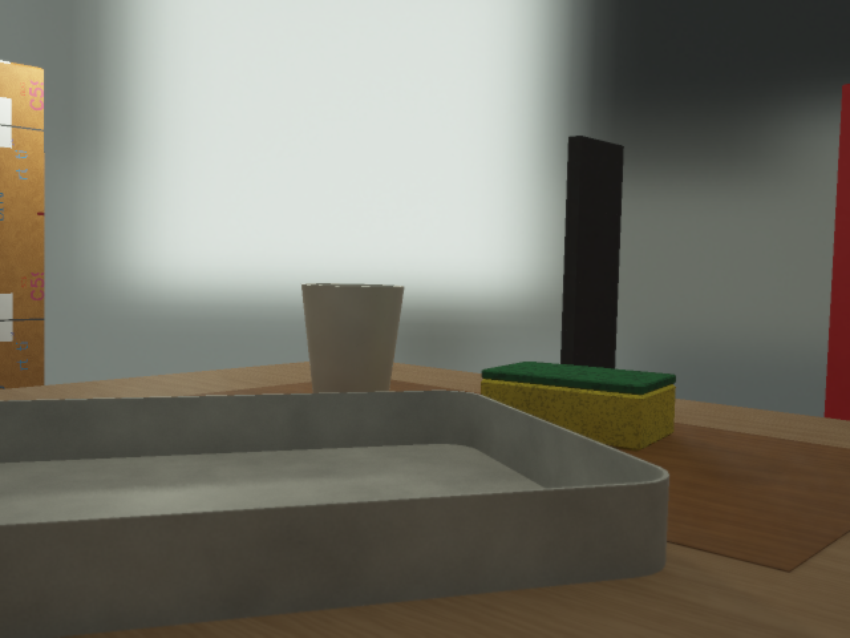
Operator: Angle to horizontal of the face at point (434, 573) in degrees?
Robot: Approximately 90°.
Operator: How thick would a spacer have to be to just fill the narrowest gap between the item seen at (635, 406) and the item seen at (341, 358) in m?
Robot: Approximately 0.079 m.
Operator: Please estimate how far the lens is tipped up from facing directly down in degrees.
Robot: Approximately 86°.
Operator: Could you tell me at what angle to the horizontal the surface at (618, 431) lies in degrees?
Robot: Approximately 90°.
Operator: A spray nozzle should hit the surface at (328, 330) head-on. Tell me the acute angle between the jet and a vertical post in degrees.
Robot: Approximately 83°.
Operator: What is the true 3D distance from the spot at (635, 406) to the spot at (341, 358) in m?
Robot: Approximately 0.205 m.
